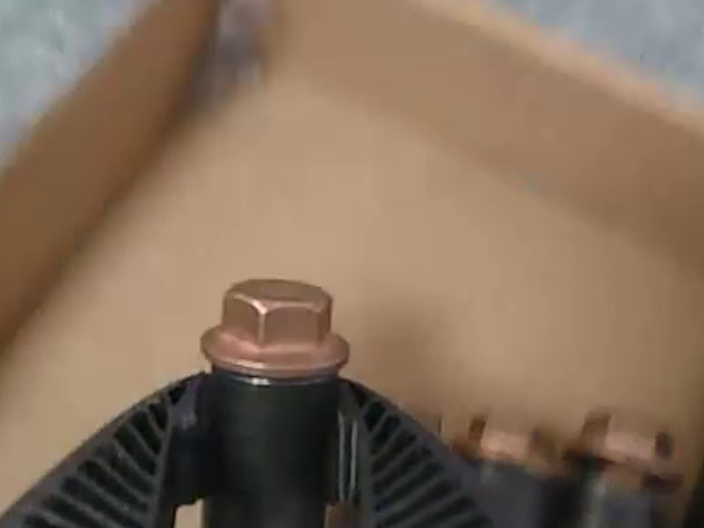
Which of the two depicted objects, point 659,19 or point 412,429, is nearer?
point 412,429

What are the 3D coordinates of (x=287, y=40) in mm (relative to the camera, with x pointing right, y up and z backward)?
(-14, 49, -178)

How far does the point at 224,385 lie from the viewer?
115 millimetres

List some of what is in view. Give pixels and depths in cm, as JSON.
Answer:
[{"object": "black sleeve", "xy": [265, 501], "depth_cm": 11.6}, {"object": "cardboard box", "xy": [490, 66], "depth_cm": 15.7}]

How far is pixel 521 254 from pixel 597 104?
3.8 cm

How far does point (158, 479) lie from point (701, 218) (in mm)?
121

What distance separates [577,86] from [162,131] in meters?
0.09

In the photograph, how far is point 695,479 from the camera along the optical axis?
0.535ft

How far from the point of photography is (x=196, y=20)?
0.17 meters

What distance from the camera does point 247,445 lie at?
11.4 centimetres

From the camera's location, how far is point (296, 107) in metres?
0.18

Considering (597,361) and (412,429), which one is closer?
(412,429)

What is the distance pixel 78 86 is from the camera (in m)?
0.14

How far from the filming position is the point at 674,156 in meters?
0.16

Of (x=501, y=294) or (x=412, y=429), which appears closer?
(x=412, y=429)

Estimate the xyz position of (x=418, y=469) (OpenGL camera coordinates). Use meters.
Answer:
(0.008, -0.025, -0.102)

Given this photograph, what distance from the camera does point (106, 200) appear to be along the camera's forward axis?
169mm
